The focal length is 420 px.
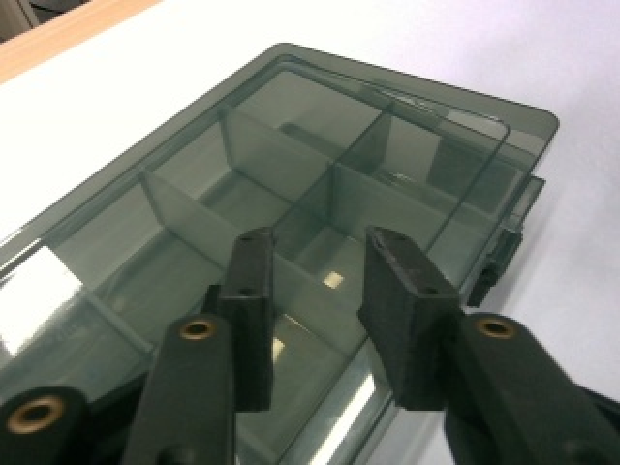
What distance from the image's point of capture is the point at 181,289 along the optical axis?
0.180 m

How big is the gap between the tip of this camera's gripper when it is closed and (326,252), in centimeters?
7.8

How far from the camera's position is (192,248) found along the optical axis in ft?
0.631

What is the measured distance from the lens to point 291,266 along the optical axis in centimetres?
13.5

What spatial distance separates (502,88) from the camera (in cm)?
26.5

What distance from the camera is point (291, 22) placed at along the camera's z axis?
31.5cm

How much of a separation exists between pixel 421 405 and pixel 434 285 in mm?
23

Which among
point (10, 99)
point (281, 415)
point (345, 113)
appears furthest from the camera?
point (10, 99)

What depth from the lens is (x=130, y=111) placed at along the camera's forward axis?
0.830 feet

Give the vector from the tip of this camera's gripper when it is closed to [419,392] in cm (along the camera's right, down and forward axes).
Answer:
(1.7, 2.2, -3.4)

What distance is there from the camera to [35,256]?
14.7 centimetres

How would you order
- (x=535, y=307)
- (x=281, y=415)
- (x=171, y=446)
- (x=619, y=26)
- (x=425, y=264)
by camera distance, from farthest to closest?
1. (x=619, y=26)
2. (x=535, y=307)
3. (x=281, y=415)
4. (x=425, y=264)
5. (x=171, y=446)

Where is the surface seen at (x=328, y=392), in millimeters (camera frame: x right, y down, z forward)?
(7, 59, 156)

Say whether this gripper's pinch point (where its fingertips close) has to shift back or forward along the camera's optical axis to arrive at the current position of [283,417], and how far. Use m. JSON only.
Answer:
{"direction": "forward", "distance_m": 0.037}

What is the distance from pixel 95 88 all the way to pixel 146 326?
7.09 inches

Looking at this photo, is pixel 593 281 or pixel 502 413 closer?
pixel 502 413

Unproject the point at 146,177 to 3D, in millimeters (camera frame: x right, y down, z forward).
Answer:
(-68, -23, 171)

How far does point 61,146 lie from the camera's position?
235mm

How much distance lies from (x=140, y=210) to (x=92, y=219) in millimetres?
23

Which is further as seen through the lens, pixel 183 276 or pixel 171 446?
pixel 183 276

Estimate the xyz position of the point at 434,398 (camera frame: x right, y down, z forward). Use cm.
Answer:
(2.3, 3.1, 7.9)

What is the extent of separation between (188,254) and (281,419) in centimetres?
8.3

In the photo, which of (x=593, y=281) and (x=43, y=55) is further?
(x=43, y=55)

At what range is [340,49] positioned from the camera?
29.3 centimetres

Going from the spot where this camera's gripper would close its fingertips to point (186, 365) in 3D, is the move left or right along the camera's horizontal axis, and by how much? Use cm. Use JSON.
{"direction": "left", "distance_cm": 2.1}

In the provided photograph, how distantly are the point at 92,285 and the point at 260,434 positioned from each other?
9.6 cm

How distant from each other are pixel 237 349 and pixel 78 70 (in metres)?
0.280
